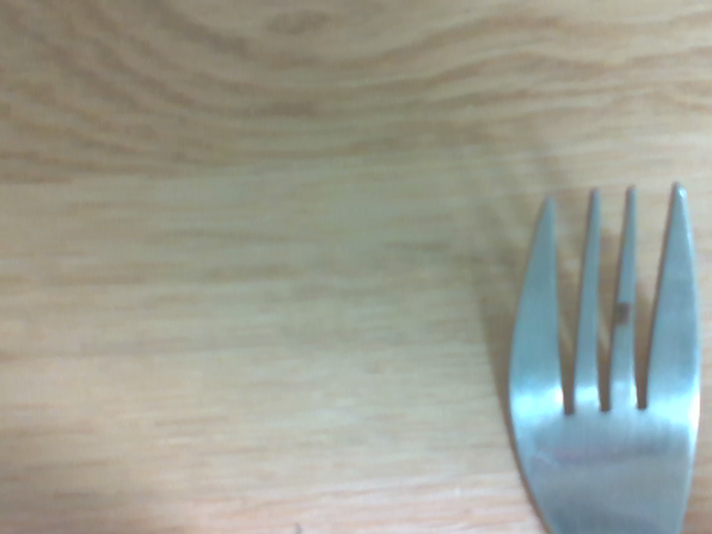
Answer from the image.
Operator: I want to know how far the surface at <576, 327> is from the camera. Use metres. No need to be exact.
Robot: Roughly 0.14 m.
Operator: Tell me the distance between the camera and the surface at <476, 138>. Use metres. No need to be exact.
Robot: 0.14 m from the camera.
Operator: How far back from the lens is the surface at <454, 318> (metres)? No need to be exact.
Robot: I'd estimate 0.14 m.
